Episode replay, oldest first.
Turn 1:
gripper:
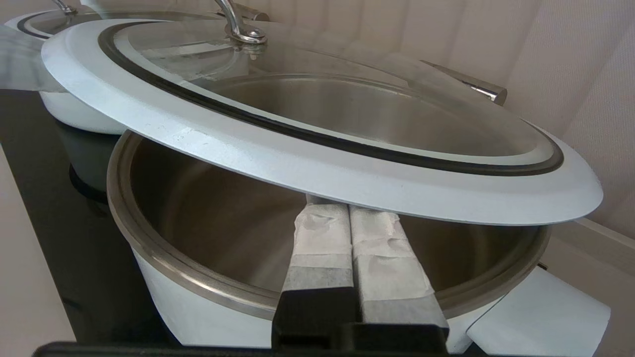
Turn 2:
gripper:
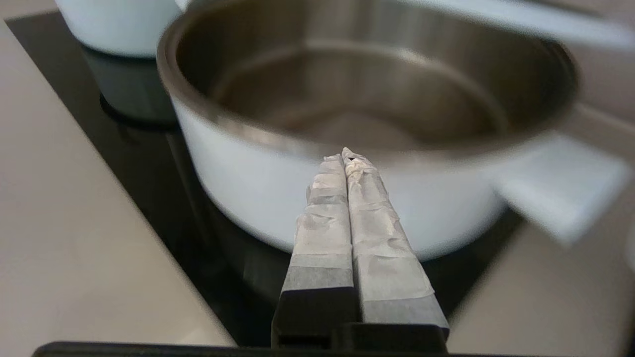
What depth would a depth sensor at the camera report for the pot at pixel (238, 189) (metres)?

0.210m

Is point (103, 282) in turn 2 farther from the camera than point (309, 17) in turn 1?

No

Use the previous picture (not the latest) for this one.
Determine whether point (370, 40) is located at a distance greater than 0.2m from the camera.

Yes

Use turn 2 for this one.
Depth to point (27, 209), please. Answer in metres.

0.265m

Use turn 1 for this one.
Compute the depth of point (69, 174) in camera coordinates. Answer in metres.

0.370m

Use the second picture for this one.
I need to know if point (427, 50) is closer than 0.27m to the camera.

No

